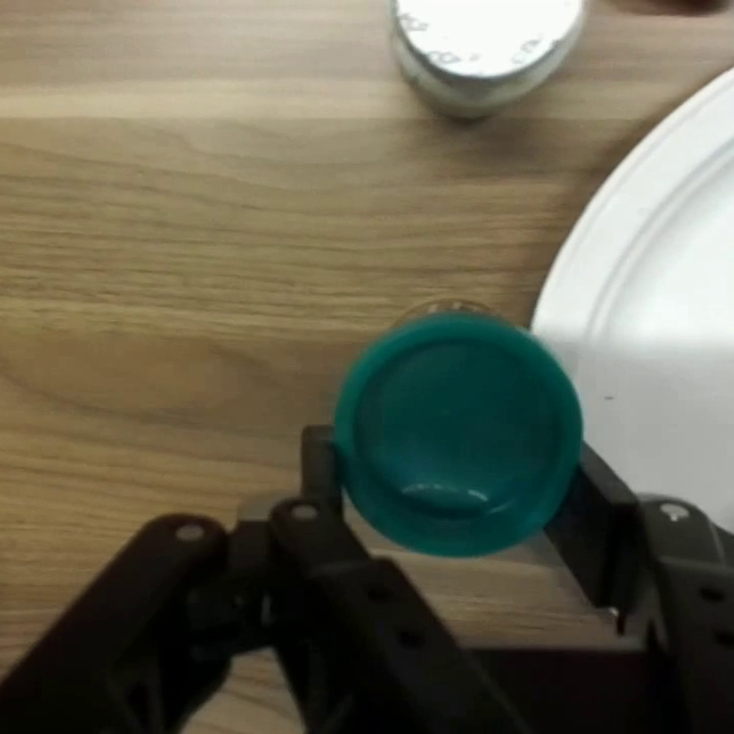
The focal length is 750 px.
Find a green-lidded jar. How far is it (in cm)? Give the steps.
Pixel: (459, 421)
Edge pixels: (350, 369), (561, 498)
Size in pixels = sqrt((561 - 350)^2 + (498 - 369)^2) = 247 px
Real size: about 5.0 cm
Distance from the camera = focal length * real size / size in pixels = 750 * 5.0 / 247 = 15.2 cm
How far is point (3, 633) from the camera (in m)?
0.32
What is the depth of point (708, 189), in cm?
21.8
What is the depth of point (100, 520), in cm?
29.7
